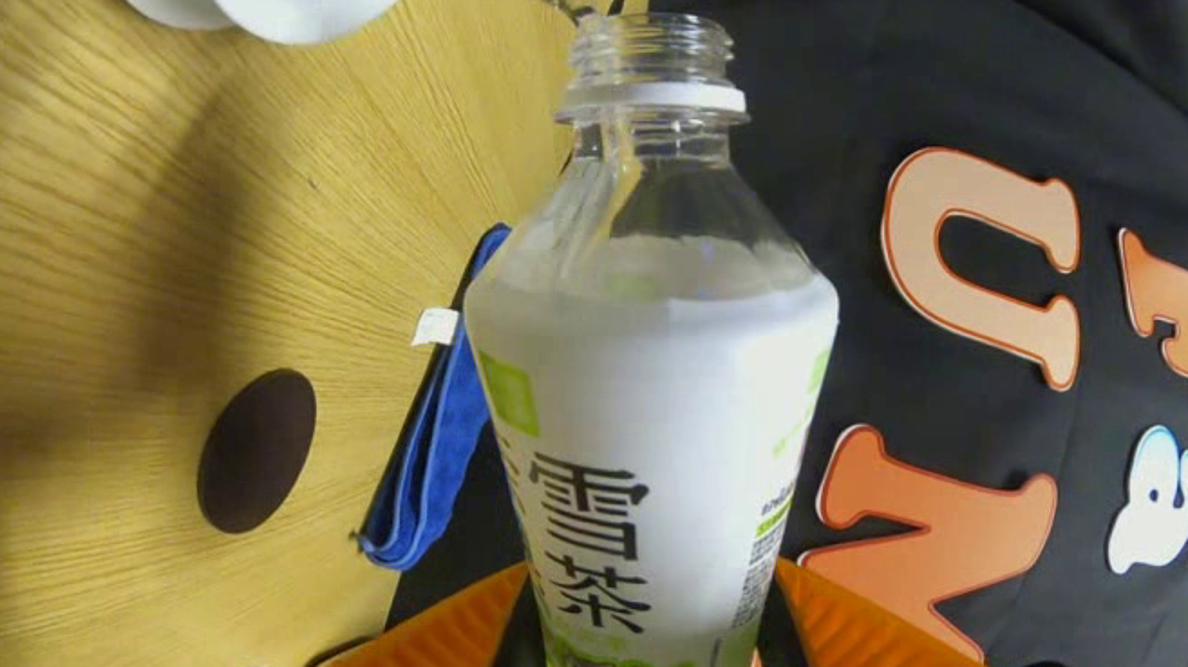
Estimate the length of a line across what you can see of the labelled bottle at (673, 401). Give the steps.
Actual size: about 4.6 cm
Edges: (477, 359), (804, 430)
Size in pixels = sqrt((804 - 477)^2 + (430 - 359)^2) = 335 px
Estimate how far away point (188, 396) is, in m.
0.14
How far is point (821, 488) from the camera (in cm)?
48.7
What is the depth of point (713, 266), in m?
0.07
